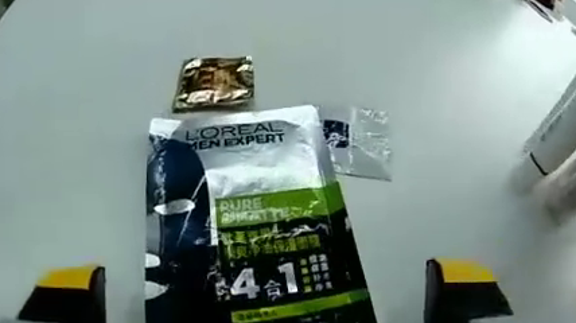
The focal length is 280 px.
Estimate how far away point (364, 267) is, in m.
0.138
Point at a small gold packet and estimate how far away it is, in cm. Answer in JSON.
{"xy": [211, 82], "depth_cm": 22.8}
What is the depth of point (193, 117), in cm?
20.4
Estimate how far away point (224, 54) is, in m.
0.255
